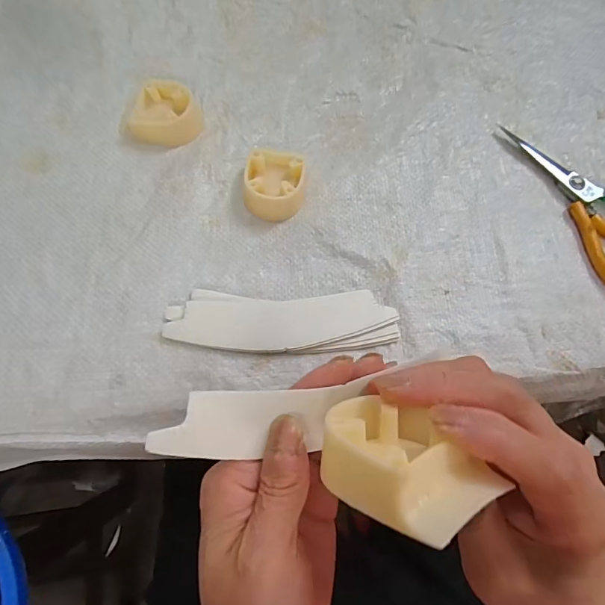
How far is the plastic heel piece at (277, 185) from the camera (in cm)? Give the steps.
Edge pixels: (273, 150), (273, 222)
True span ~ 5.5 cm
Apparent span = 222 - 150 = 72 px
Focal length ~ 410 px
Distance = focal length * true span / apparent span = 410 * 5.5 / 72 = 31.3 cm
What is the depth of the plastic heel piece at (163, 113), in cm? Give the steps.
Edge pixels: (124, 121), (203, 121)
True span ~ 6.5 cm
Apparent span = 203 - 124 = 79 px
Distance = focal length * true span / apparent span = 410 * 6.5 / 79 = 33.7 cm
